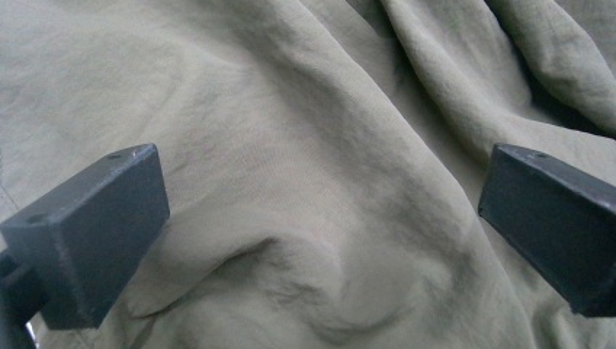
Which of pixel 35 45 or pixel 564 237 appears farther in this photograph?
pixel 35 45

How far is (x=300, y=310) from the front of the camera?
0.10m

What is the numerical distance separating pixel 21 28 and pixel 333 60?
11.6 centimetres

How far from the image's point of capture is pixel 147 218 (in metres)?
0.07

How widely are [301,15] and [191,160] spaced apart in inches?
2.93

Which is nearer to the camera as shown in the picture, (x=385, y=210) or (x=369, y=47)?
(x=385, y=210)

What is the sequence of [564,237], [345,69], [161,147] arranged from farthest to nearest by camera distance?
[345,69], [161,147], [564,237]

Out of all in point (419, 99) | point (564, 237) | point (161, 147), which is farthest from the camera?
point (419, 99)

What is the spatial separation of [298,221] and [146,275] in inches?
2.05

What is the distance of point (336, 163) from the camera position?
126mm

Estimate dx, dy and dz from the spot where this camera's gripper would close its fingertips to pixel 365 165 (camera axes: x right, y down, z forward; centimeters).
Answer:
(1.7, 0.1, 1.4)

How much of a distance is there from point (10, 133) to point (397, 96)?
0.16 m

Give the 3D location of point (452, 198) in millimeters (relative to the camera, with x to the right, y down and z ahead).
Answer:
(50, 8, 109)

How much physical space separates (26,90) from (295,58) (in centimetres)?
9.7

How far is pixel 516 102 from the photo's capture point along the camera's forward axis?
0.17 m

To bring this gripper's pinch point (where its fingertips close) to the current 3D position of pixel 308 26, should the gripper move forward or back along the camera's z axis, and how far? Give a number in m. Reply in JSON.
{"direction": "forward", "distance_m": 0.022}

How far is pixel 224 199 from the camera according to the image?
11.8 centimetres

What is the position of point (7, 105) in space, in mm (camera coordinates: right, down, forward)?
(-104, -24, 108)

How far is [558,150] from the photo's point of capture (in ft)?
0.49

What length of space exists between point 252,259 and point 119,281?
4.5cm

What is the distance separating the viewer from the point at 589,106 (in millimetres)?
173

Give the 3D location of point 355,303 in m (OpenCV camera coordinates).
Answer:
(0.016, 0.044, 0.107)

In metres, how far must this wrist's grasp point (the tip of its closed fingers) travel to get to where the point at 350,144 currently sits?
0.02

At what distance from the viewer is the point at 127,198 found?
6.8 centimetres

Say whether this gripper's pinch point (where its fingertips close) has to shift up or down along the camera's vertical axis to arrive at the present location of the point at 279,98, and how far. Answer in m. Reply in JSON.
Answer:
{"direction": "up", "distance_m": 0.028}

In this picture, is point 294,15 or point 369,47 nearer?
point 294,15

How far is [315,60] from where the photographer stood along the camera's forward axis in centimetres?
12.7
